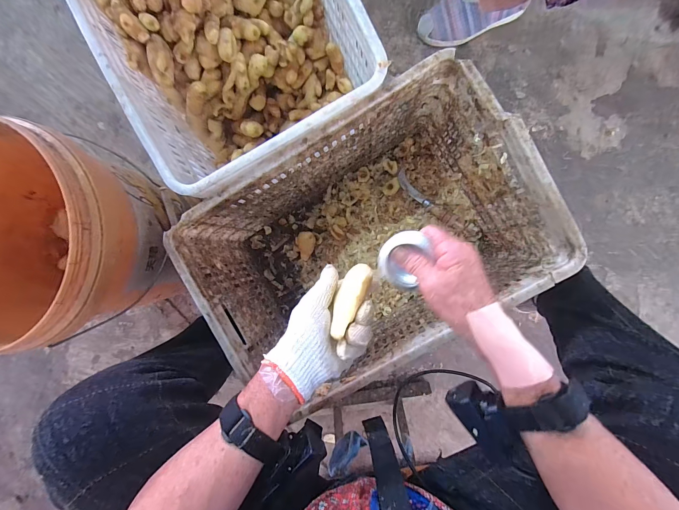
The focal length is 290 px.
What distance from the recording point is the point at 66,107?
30.25 inches

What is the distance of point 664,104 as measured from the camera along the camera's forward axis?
626mm

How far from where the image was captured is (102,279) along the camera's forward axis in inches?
15.40

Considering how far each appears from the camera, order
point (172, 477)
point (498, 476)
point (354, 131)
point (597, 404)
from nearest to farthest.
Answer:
point (172, 477)
point (597, 404)
point (498, 476)
point (354, 131)

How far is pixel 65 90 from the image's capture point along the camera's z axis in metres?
0.78

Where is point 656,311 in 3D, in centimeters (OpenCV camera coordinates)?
(71.3, 12.8, 65.0)

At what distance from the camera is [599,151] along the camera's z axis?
639 mm

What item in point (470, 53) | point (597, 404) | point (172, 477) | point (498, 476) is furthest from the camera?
point (470, 53)

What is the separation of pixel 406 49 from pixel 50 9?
966 mm

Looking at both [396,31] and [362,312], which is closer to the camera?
[362,312]

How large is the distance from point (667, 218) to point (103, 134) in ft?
4.46

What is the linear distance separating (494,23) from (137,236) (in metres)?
0.82

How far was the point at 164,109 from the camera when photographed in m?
0.54

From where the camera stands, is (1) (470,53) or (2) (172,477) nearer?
(2) (172,477)

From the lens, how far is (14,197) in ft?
1.65

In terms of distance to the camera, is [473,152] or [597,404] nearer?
[597,404]

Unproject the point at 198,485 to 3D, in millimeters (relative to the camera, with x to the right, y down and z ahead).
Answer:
(-121, 197, 247)

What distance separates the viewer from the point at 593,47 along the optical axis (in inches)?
25.18

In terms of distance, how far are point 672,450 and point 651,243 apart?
0.62m

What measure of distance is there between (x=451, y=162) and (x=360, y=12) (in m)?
0.31

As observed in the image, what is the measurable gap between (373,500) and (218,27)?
0.70 metres

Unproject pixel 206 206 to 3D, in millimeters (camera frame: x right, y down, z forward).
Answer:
(-201, -73, 437)

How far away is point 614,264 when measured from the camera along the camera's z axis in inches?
25.45
